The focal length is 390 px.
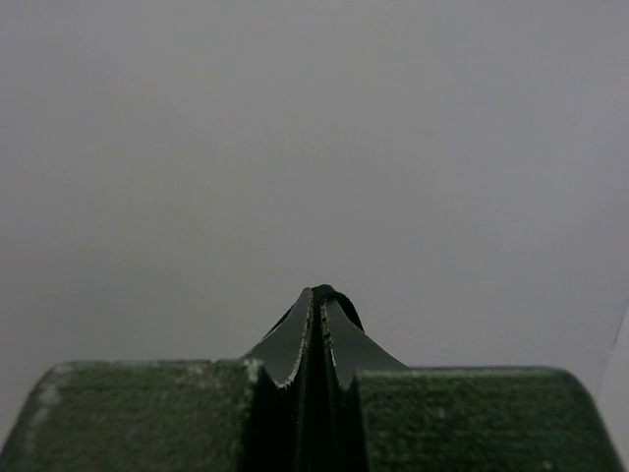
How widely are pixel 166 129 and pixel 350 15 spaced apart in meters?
0.23

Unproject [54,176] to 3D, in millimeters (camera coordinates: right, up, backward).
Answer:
(-311, 76, -444)

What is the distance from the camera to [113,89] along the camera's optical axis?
415 millimetres

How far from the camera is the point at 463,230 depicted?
430 millimetres

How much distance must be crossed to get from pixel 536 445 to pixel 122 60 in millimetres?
488

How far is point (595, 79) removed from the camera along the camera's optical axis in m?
0.38

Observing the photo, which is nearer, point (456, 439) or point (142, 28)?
point (456, 439)

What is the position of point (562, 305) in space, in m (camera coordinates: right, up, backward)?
(0.275, -0.072, -0.439)

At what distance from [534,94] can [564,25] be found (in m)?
0.07

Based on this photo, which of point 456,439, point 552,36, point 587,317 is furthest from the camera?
point 587,317

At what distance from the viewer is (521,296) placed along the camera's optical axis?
1.448ft

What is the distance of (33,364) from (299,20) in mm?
549

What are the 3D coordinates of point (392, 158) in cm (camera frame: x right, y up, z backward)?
(7.6, 9.0, -41.8)

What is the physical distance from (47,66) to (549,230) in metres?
0.57

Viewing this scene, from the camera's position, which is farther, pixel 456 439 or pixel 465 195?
pixel 465 195

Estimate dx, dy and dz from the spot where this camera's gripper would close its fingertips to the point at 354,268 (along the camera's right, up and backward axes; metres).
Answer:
(0.038, -0.013, -0.303)

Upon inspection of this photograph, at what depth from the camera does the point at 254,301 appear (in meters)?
0.47

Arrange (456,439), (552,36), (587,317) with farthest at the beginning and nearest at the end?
(587,317)
(552,36)
(456,439)

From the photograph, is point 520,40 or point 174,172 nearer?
point 520,40

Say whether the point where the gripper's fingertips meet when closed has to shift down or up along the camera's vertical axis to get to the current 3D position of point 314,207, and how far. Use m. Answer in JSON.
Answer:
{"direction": "up", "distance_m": 0.057}

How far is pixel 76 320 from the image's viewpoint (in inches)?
19.38

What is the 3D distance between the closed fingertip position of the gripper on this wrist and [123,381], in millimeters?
117

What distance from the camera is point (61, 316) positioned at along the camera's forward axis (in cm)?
49.2

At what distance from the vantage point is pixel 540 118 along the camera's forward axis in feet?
1.29

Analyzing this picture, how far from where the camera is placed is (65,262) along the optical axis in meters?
0.47

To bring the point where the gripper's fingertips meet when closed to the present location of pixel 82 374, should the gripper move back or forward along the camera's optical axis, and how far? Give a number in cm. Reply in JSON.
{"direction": "back", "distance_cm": 11.5}

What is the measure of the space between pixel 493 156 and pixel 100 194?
444mm
